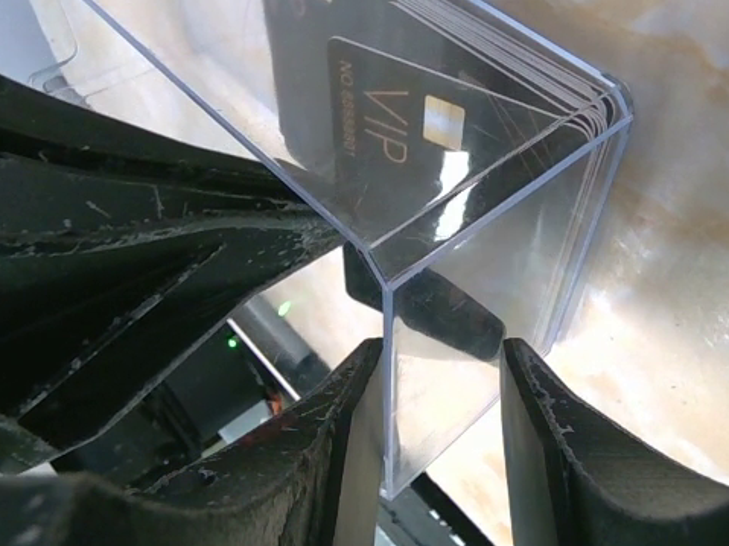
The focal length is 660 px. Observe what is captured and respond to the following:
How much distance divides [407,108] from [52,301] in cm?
8.0

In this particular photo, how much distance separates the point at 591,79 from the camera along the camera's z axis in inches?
4.70

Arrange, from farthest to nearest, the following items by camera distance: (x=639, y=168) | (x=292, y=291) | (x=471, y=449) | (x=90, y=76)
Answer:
1. (x=90, y=76)
2. (x=292, y=291)
3. (x=471, y=449)
4. (x=639, y=168)

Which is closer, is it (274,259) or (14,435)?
(14,435)

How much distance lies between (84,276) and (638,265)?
111 mm

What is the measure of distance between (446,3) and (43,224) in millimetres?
89

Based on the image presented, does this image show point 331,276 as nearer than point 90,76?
Yes

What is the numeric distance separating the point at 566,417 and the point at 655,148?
57 millimetres

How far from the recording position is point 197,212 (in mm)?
130

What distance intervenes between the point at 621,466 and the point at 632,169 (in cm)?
7.0

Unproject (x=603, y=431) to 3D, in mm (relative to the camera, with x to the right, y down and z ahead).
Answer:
(33, 22, 88)

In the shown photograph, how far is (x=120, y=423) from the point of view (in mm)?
413

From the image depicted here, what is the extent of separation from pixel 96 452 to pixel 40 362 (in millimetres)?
300

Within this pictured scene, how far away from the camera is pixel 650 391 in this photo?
15.7cm

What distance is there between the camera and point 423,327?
5.01 inches

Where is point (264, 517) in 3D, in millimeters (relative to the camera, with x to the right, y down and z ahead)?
(-8, 20, 55)

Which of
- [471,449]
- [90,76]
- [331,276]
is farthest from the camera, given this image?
[90,76]

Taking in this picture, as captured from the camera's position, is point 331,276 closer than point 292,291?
Yes

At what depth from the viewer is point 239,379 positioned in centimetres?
46.3

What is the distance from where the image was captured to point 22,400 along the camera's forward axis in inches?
5.17

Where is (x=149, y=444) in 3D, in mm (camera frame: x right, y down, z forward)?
(-127, 103, 421)

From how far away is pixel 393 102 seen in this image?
14.9 centimetres

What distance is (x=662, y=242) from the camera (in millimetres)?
128
